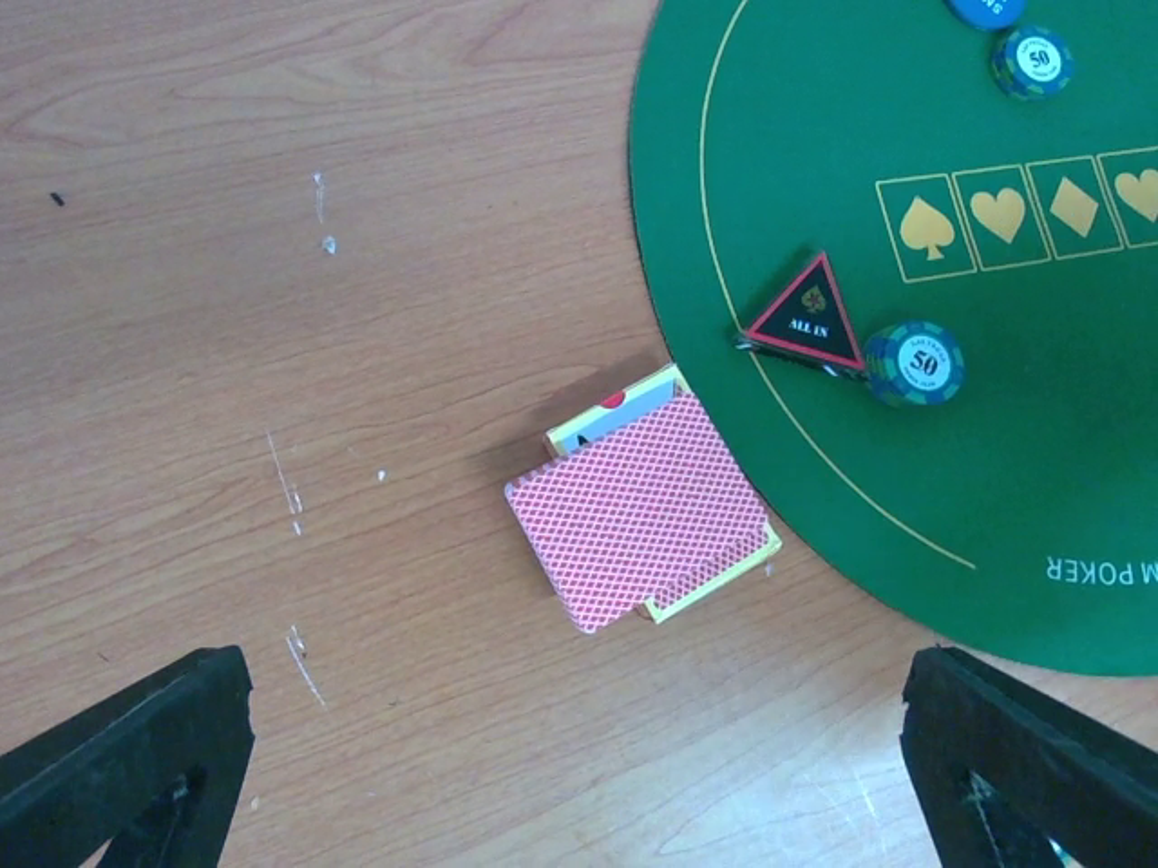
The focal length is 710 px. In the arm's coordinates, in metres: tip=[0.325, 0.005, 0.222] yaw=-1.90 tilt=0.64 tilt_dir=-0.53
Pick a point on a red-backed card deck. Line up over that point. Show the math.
Red-backed card deck: at (634, 519)
Spot straight below the gripper: (505, 612)
Gap right in the image ≈ 0.048 m
Gap up in the image ≈ 0.038 m
Image right, in the arm's axes = (cos(yaw), sin(yaw)) = (cos(-1.90), sin(-1.90)) = (-0.323, -0.946)
Image up, in the arm's axes = (-sin(yaw), cos(yaw)) = (0.946, -0.323)
Move = gap right * image right + gap up * image up = 0.048 * (-0.323, -0.946) + 0.038 * (0.946, -0.323) = (0.020, -0.058) m
Goal = tip + move = (0.325, 0.005) + (0.020, -0.058) = (0.345, -0.053) m
Distance to move = sqrt(0.020^2 + (-0.058)^2) = 0.061 m
Lined up already (within 0.02 m)? 0.061 >= 0.02, so no
